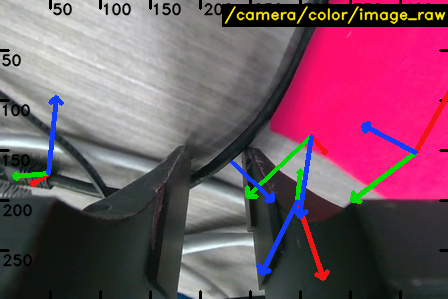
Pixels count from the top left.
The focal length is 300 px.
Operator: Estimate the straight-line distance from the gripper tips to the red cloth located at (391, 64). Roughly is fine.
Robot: Roughly 85mm.
